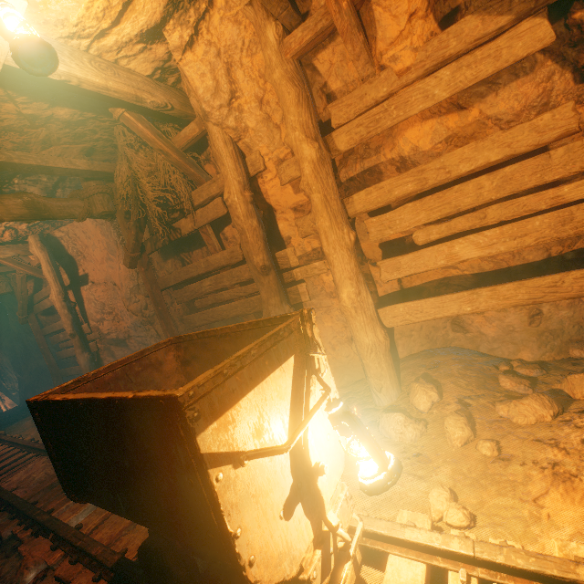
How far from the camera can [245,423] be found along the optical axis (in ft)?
3.81

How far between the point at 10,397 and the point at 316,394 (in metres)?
18.5

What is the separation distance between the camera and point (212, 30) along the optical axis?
307 centimetres

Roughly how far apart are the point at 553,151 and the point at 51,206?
6.12m

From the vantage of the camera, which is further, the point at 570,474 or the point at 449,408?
the point at 449,408

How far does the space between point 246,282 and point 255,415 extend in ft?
11.4

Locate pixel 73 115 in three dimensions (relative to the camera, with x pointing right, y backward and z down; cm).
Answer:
(-282, -377, -228)

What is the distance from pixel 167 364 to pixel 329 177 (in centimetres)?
242

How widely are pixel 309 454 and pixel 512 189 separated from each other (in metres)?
2.78

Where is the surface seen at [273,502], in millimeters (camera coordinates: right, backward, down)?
(-77, -1195, 861)

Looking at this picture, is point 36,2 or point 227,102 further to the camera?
point 227,102

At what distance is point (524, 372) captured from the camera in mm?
3057

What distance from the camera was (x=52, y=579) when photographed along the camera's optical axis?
7.57 ft

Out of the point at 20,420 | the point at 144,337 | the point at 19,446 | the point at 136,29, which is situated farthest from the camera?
the point at 20,420

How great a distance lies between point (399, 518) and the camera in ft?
6.06

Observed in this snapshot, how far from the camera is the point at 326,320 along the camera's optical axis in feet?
13.9

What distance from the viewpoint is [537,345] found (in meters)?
3.28

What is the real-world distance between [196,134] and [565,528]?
495 cm

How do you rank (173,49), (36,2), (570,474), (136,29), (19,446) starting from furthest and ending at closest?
(19,446) > (173,49) > (136,29) > (36,2) > (570,474)

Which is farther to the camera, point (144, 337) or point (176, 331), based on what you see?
point (144, 337)

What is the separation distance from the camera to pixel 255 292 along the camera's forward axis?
430cm

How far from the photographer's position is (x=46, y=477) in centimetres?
389

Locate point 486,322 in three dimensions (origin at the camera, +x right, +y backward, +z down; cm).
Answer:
(237, -355, 37)
